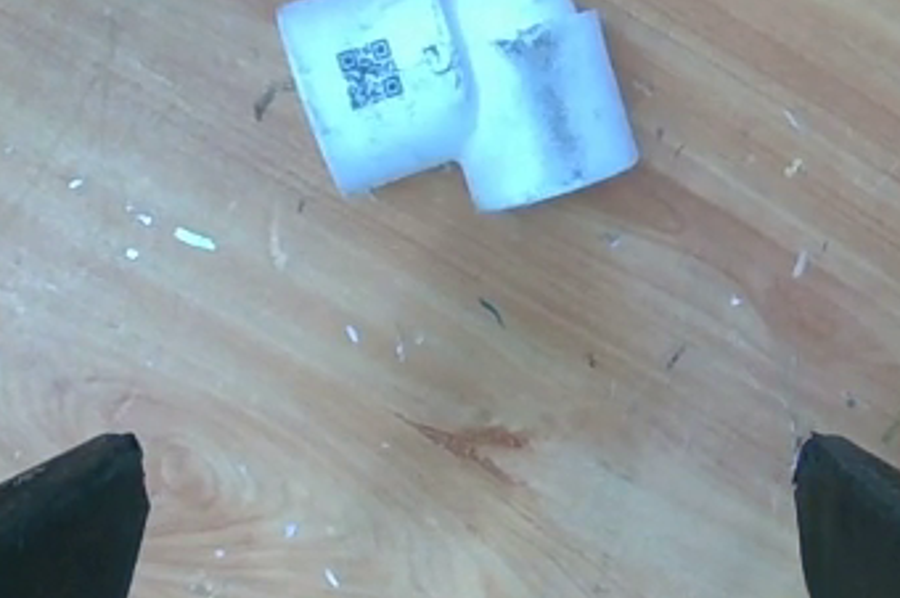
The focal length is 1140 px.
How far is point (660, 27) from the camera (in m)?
0.237
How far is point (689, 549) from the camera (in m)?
0.254
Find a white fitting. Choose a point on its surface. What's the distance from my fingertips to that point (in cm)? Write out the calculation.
Where the fingertips would meet: at (465, 468), depth ≈ 14.9 cm
White fitting: at (453, 72), depth ≈ 20.1 cm
Forward = object depth − fingertip depth = 20.1 − 14.9 = 5.2 cm
Right of the fingertips ≈ -0.4 cm
Down from the fingertips ≈ -6.3 cm
Distance = √(forward² + right² + down²) = √(5.2² + (-0.4)² + (-6.3)²) = 8.2 cm
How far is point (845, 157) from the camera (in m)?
0.244
